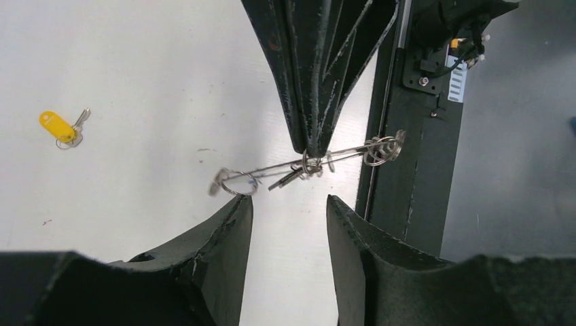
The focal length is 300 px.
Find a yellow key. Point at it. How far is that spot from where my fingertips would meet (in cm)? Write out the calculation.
Where the fingertips would meet: pixel (288, 202), depth ≈ 14.9 cm
Yellow key: pixel (53, 122), depth ≈ 37.1 cm
Forward = object depth - fingertip depth = 37.1 - 14.9 = 22.2 cm
Right of the fingertips ≈ -30.2 cm
Down from the fingertips ≈ -7.3 cm
Straight-line distance = √(forward² + right² + down²) = √(22.2² + (-30.2)² + (-7.3)²) = 38.2 cm
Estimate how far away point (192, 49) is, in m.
0.407
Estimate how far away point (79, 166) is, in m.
0.381
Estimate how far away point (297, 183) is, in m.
0.431
